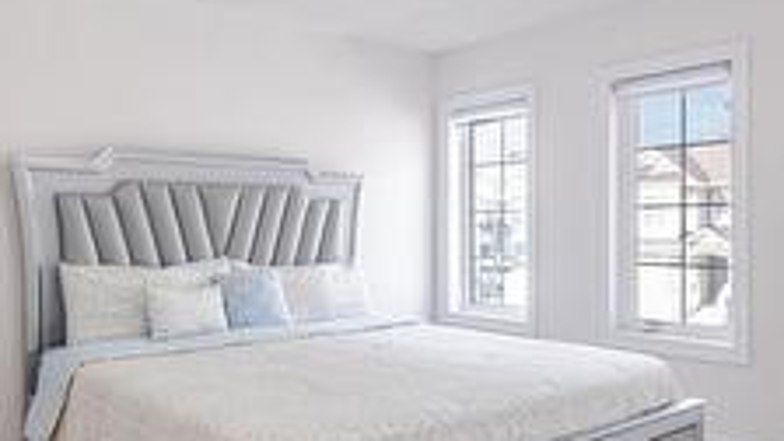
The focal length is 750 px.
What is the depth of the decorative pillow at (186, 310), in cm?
340.0
